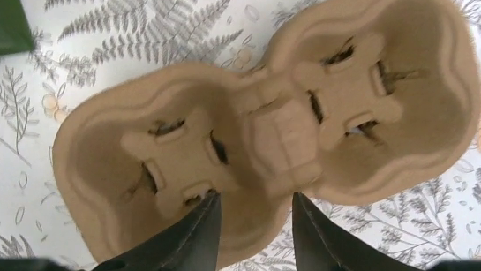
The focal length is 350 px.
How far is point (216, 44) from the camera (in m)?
0.221
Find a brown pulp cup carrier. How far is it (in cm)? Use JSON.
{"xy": [357, 108], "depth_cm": 19.9}
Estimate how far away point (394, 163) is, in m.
0.182
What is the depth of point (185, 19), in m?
0.215
